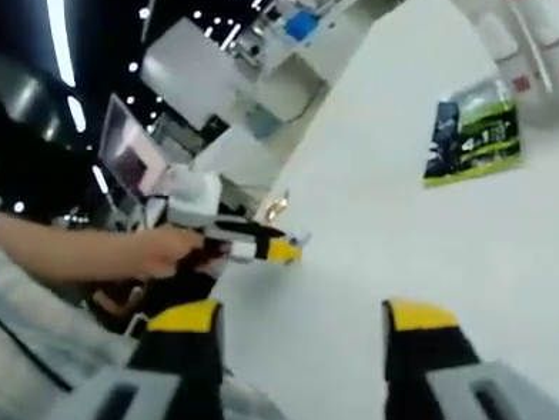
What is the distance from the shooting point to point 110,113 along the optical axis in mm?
625

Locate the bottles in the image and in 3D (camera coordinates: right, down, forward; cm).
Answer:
(542, 45), at (19.6, -11.6, 13.0)

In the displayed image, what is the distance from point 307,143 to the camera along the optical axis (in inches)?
26.62

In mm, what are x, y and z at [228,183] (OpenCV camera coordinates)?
(-360, -183, 2098)

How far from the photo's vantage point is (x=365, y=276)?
11.40 inches

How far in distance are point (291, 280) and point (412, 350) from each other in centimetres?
32.6

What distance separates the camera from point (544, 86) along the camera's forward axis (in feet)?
0.521

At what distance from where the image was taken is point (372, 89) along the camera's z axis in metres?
0.561

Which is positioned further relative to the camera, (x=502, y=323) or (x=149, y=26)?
(x=149, y=26)

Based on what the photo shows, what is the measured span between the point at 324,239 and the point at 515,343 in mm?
279

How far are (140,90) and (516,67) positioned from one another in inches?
223.16

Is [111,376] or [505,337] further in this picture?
[505,337]

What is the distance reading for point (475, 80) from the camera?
0.302 m

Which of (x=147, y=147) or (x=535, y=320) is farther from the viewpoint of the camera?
(x=147, y=147)

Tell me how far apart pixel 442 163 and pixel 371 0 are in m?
2.922

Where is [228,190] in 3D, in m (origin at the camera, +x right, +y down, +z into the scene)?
(-0.368, -0.136, 2.150)

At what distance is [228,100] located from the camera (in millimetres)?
4446

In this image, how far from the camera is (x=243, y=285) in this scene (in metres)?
0.495
